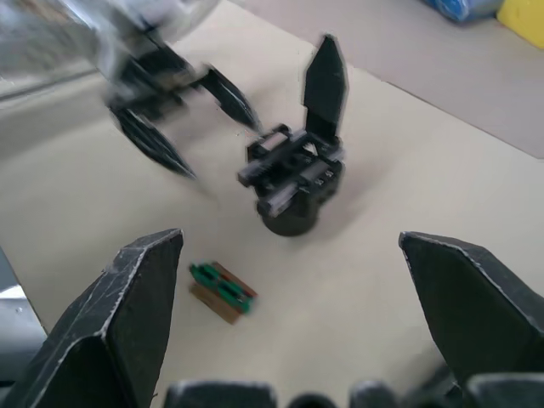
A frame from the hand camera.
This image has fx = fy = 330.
Prompt: depth check: pixel (x=463, y=250) vs pixel (x=48, y=36), which is farther
Response: pixel (x=48, y=36)

Prompt: How much larger is the depth of pixel (x=293, y=274) than that of pixel (x=509, y=337) in cm? Digits only.
Response: 17.0

Prompt: Tell me how far into the scene pixel (x=222, y=286) sits, measured from the camera. (in cm) Digits only.
Response: 22.2

Prompt: Is the camera more than 30 centimetres away from pixel (x=26, y=292)? Yes or no?
Response: no

